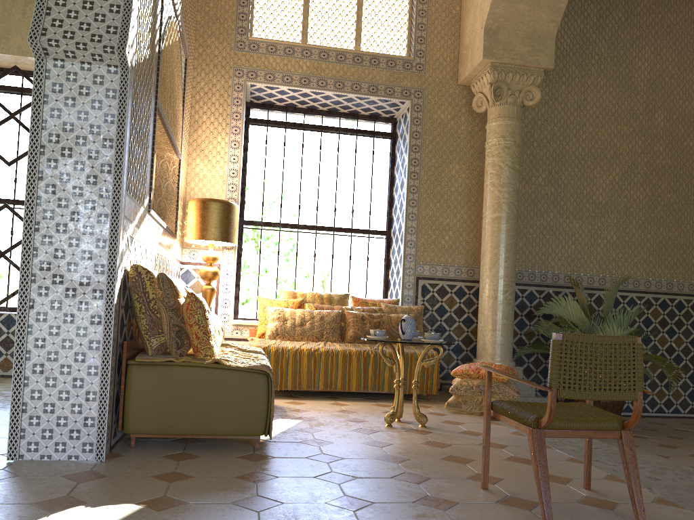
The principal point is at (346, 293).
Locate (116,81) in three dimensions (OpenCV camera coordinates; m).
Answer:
(-1.82, -1.67, 4.73)

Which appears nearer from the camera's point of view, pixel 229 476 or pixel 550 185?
pixel 229 476

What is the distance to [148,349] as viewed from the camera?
5309 mm

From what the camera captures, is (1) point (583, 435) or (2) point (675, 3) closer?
(1) point (583, 435)

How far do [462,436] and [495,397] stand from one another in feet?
5.71

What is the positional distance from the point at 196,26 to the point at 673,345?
10110 millimetres

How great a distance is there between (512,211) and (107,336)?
6.92m

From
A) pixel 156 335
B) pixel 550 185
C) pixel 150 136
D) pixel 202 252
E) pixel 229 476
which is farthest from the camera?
pixel 550 185

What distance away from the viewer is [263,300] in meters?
9.43

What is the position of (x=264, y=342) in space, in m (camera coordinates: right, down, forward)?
(-1.20, 0.72, 8.75)

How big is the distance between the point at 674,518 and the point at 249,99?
30.3 feet

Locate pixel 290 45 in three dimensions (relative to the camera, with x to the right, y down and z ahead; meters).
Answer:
(-0.94, -4.14, 10.02)

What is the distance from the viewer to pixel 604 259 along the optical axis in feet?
35.8

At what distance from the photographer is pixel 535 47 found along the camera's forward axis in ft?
31.4

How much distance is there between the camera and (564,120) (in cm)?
1083

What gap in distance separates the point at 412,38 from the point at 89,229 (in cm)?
771

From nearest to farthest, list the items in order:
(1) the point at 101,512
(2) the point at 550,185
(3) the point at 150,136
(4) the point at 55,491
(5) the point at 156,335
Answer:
(1) the point at 101,512 → (4) the point at 55,491 → (5) the point at 156,335 → (3) the point at 150,136 → (2) the point at 550,185

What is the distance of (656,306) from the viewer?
11066mm

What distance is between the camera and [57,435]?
4.60m

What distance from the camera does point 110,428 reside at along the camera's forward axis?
4932 millimetres

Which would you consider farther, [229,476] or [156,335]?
[156,335]

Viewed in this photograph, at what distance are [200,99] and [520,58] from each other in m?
5.17

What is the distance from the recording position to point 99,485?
160 inches
